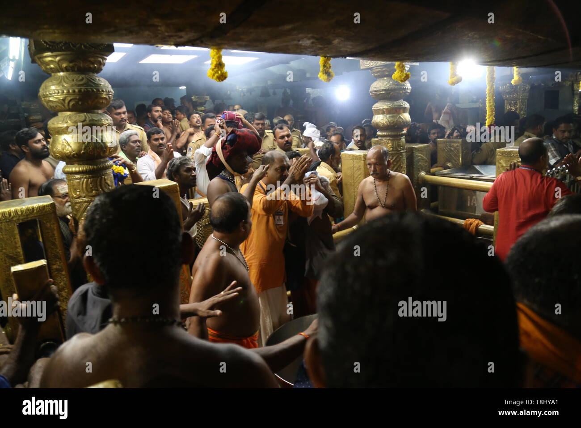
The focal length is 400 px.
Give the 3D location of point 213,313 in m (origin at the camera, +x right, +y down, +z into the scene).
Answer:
(-0.31, 0.40, 1.64)

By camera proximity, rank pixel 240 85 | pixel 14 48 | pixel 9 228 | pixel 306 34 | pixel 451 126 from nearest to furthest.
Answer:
pixel 306 34, pixel 9 228, pixel 14 48, pixel 451 126, pixel 240 85

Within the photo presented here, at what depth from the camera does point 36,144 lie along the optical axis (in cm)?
450

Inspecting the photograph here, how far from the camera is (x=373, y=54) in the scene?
213 centimetres

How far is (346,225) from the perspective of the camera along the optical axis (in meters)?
4.73

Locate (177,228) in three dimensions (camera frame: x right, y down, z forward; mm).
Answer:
(-329, 43, 1173)

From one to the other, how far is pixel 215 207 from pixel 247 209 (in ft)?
0.63

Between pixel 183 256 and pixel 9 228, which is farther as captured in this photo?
pixel 9 228

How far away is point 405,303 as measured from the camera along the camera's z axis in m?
0.60

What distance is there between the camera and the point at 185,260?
1252 mm

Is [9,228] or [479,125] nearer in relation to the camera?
[9,228]

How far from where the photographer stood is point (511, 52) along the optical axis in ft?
7.43

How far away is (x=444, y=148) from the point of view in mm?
6930

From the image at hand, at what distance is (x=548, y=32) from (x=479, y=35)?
0.38 m

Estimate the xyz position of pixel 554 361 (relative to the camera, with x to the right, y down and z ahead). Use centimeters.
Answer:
(70, 39, 106)

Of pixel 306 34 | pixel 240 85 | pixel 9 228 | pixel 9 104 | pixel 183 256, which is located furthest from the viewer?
pixel 240 85

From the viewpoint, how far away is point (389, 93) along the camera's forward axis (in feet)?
19.2

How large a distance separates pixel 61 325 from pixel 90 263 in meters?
1.49

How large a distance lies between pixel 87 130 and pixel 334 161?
11.3 feet

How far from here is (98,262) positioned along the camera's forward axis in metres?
1.10

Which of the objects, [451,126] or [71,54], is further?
[451,126]

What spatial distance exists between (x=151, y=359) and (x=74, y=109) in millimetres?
1960

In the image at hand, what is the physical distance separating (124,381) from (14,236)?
1.65m
